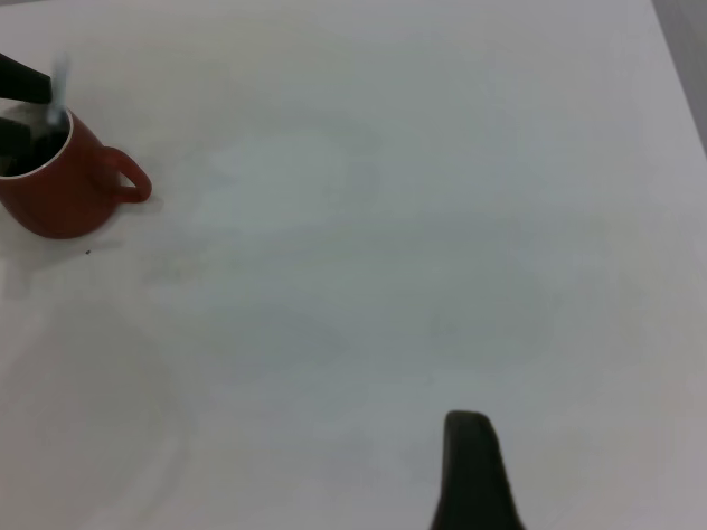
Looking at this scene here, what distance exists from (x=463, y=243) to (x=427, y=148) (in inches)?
4.07

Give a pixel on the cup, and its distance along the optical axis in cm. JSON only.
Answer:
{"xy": [62, 188], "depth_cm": 55.3}

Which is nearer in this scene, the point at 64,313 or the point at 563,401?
the point at 563,401

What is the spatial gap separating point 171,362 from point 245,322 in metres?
0.06

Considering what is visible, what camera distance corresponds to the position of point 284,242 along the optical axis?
1.883 ft

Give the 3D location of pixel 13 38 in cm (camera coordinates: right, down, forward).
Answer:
(-36.3, -24.3, 73.2)

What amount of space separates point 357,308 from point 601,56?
0.34 meters

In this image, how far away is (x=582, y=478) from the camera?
459mm

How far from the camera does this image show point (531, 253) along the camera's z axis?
0.55m

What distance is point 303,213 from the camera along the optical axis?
58.7cm

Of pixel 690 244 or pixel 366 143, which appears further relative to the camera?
pixel 366 143

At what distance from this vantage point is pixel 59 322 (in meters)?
0.56

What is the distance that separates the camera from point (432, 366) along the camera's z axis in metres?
0.51

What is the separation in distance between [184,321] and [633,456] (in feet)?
1.13

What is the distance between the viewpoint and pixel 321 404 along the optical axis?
19.71 inches

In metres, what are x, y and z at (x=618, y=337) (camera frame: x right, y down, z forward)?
(0.195, 0.053, 0.506)

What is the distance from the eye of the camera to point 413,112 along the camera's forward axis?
0.63 meters

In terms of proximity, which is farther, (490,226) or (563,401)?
(490,226)
